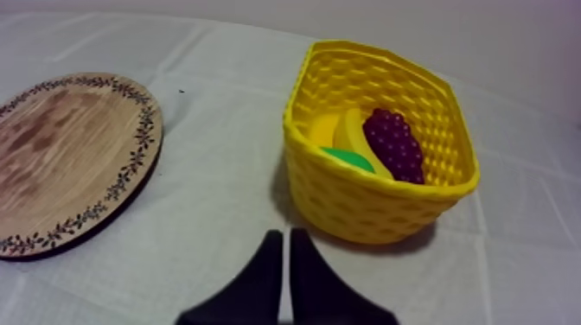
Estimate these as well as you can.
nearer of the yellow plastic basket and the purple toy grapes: The yellow plastic basket.
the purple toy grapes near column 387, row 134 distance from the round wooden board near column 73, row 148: 36.9 centimetres.
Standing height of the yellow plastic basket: 10.7 centimetres.
